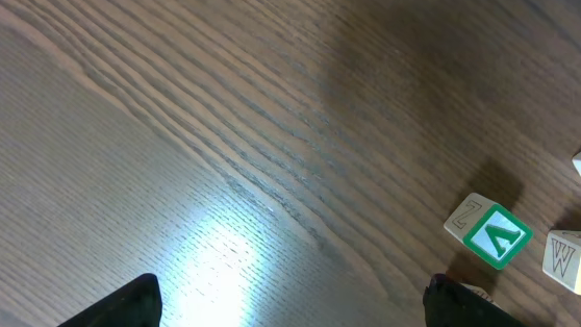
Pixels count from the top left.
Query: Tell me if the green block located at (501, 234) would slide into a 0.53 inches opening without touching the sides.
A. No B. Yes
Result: A.
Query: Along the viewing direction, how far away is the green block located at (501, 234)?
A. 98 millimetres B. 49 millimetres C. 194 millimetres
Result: C.
